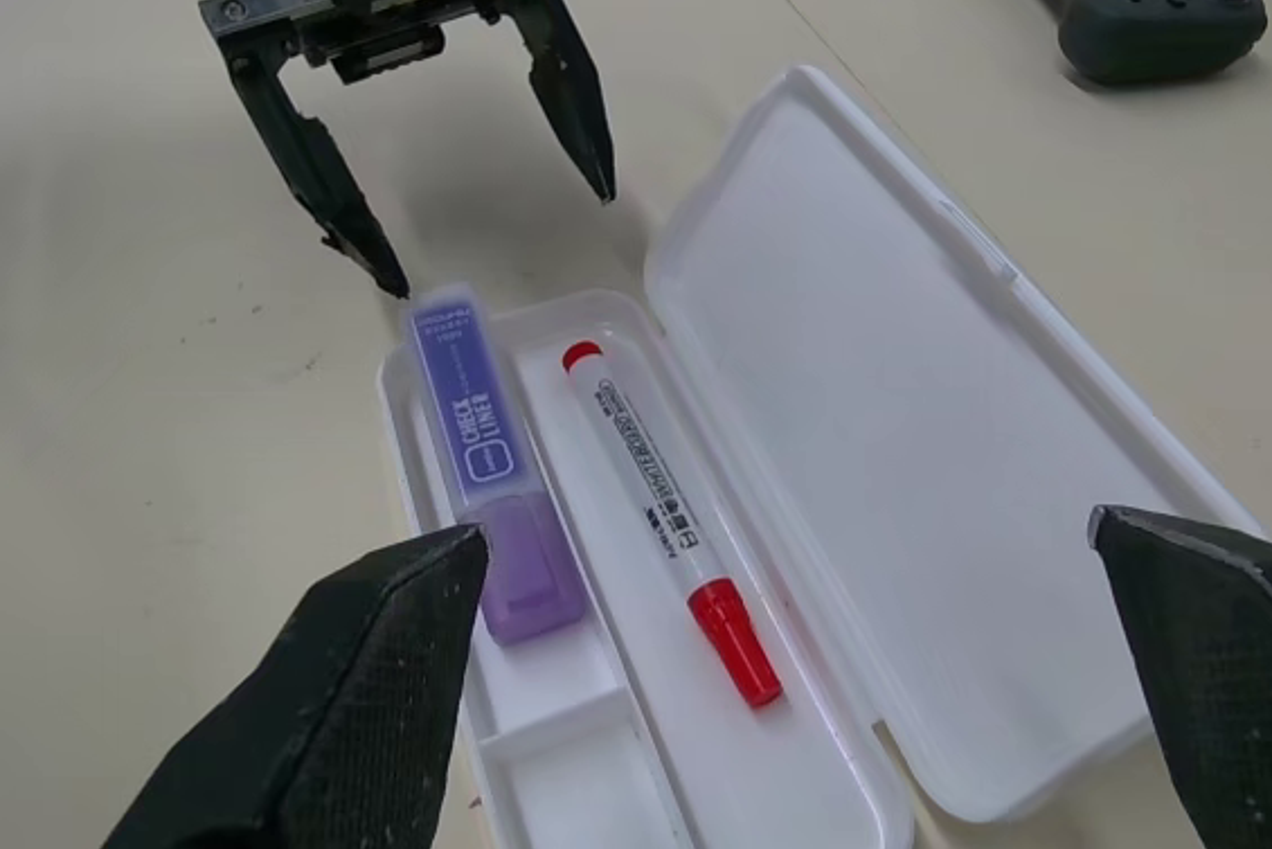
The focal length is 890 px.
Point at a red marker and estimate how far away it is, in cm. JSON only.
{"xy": [712, 597], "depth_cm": 23.2}
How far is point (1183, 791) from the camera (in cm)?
8.4
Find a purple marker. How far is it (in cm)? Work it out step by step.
Location: (532, 597)
Edges: (445, 476), (529, 450)
Size in pixels = √((529 - 445)² + (476 - 450)²) = 88 px
Physical size ≈ 2.4 cm
Distance from the camera = focal length × physical size / size in pixels = 890 × 2.4 / 88 = 24.3 cm
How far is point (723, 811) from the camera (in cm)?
20.9
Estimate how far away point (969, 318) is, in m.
0.206
